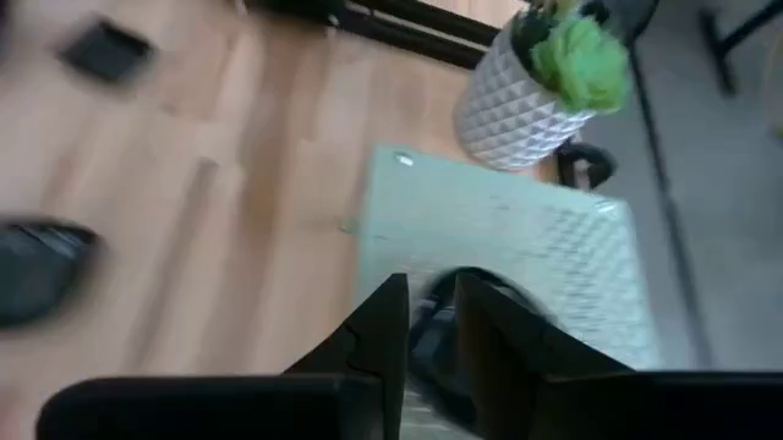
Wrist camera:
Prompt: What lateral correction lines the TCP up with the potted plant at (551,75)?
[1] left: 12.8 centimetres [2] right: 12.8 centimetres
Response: 2

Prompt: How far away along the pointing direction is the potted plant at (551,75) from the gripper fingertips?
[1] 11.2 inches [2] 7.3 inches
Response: 1

